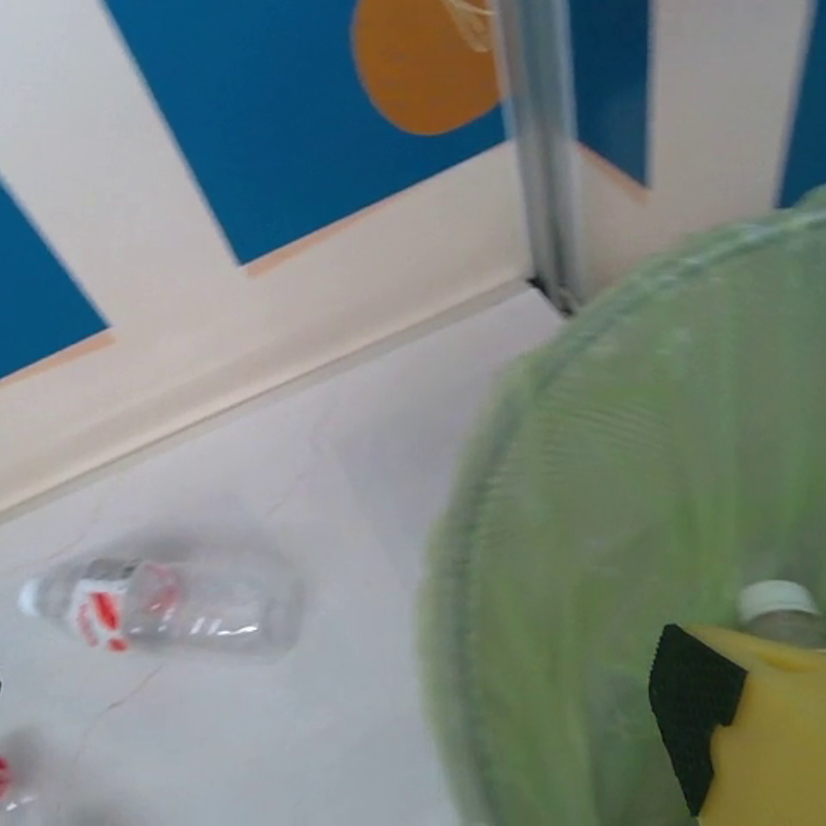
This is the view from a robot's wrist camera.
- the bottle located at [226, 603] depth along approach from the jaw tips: 27.4cm
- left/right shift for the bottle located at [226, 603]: left by 6.2cm
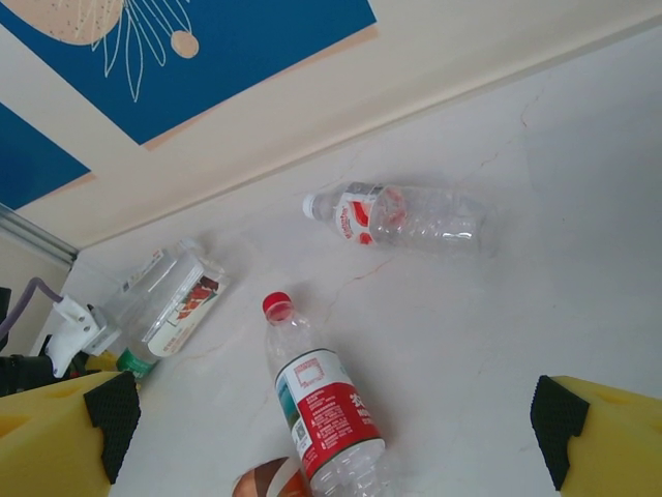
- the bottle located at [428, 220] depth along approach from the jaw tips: 27.8cm
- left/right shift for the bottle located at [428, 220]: right by 8.8cm
